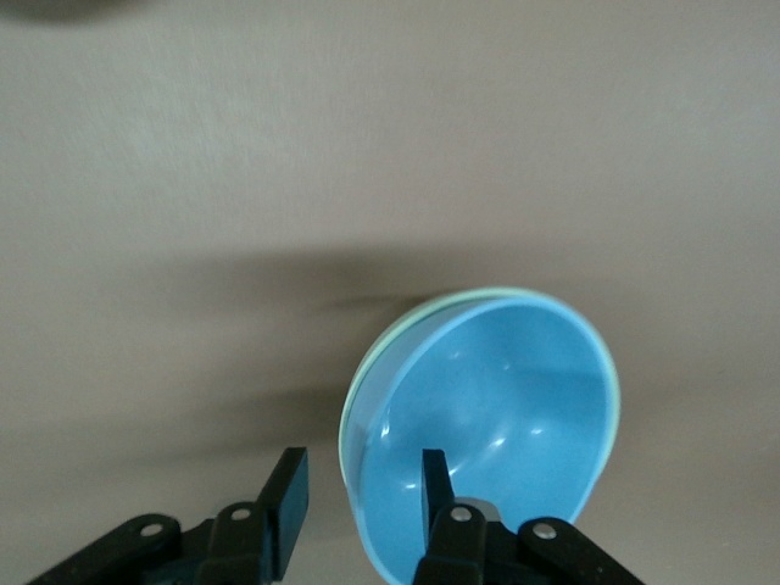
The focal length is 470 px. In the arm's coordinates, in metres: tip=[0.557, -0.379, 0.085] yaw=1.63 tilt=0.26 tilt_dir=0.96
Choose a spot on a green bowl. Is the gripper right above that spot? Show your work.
Green bowl: at (357, 408)
Where the gripper would land: (358, 454)
Error right in the picture ≈ 0.003 m
Error up in the picture ≈ 0.009 m
Picture right, in the arm's axes = (cos(yaw), sin(yaw)) = (cos(1.63), sin(1.63)) = (-0.059, 0.998)
Picture up, in the arm's axes = (-sin(yaw), cos(yaw)) = (-0.998, -0.059)
Move = error right * picture right + error up * picture up = 0.003 * (-0.059, 0.998) + 0.009 * (-0.998, -0.059) = (-0.009, 0.002) m
Goal = tip + move = (0.557, -0.379) + (-0.009, 0.002) = (0.548, -0.377) m
Length of the move = sqrt((-0.009)^2 + 0.002^2) = 0.009 m
Lined up (within 0.02 m)? 0.009 < 0.02, so yes
